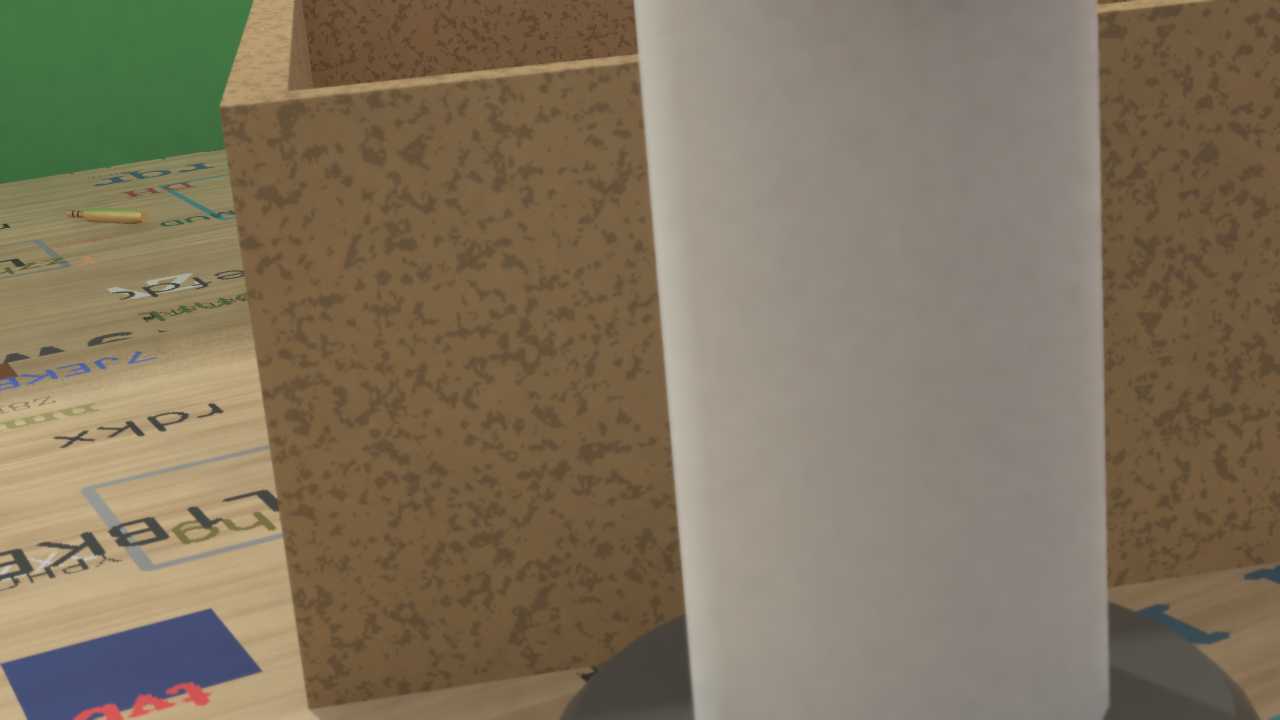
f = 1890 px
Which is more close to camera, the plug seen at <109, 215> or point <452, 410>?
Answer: point <452, 410>
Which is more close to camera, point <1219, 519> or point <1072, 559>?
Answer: point <1072, 559>
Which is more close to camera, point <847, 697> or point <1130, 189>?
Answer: point <847, 697>
